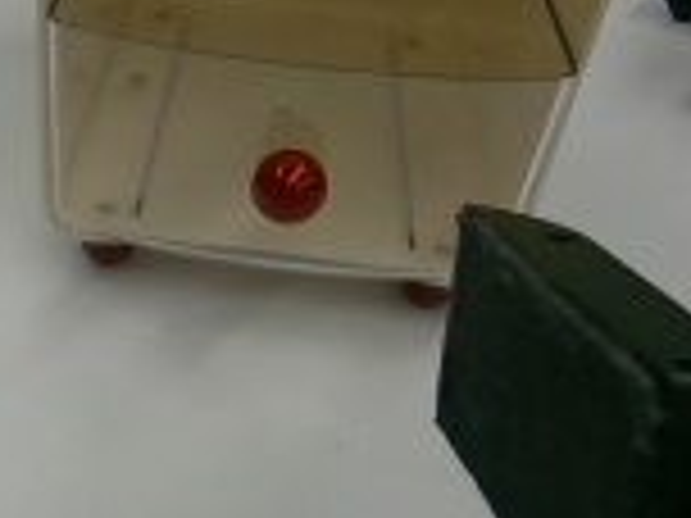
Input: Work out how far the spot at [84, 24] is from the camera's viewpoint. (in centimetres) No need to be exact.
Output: approximately 23 centimetres
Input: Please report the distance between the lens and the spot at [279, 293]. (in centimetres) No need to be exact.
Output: approximately 29 centimetres
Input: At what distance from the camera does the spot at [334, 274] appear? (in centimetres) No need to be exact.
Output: approximately 27 centimetres
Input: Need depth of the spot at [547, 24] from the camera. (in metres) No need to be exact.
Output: approximately 0.24 metres
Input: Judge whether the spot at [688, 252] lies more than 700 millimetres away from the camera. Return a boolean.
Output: false
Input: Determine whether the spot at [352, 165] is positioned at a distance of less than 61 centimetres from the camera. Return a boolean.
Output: true
